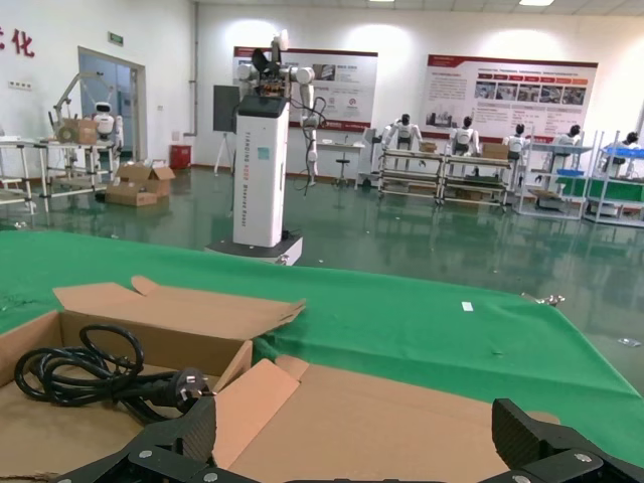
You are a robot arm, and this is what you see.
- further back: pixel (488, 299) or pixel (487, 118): pixel (487, 118)
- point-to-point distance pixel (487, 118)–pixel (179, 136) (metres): 5.1
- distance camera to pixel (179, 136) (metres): 6.9
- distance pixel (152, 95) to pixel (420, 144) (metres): 4.3
